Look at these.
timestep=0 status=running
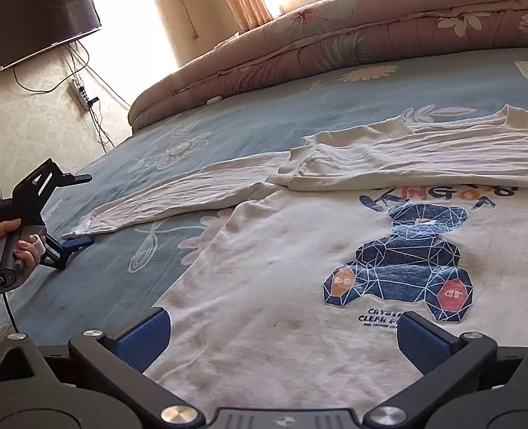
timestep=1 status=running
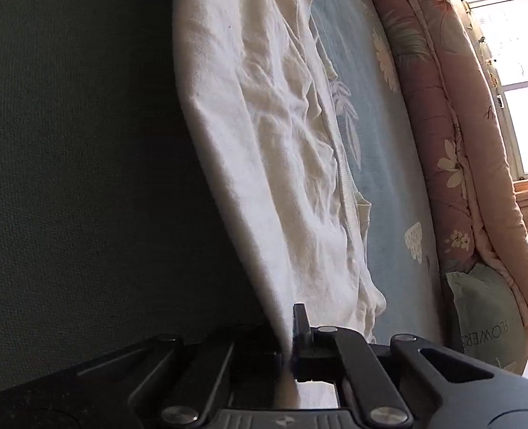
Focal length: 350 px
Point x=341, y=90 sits 0.408 metres from the camera.
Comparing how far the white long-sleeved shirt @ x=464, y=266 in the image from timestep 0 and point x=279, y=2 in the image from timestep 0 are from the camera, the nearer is the white long-sleeved shirt @ x=464, y=266 in the image from timestep 0.
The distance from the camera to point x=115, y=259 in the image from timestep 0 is 0.435 metres.
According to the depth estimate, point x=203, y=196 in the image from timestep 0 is 0.494 metres from the camera.
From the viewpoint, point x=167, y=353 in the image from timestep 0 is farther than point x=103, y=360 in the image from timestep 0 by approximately 0.184 metres.
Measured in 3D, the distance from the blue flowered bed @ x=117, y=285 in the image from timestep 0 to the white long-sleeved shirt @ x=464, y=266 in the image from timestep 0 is 0.349 metres.
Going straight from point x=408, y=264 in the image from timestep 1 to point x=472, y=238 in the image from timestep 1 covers 0.392 metres.
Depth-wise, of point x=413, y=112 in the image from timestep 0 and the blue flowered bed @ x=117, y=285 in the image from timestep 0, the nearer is the blue flowered bed @ x=117, y=285 in the image from timestep 0.
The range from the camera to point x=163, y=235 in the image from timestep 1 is 0.163 metres.
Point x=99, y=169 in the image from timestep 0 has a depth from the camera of 1.057 metres.
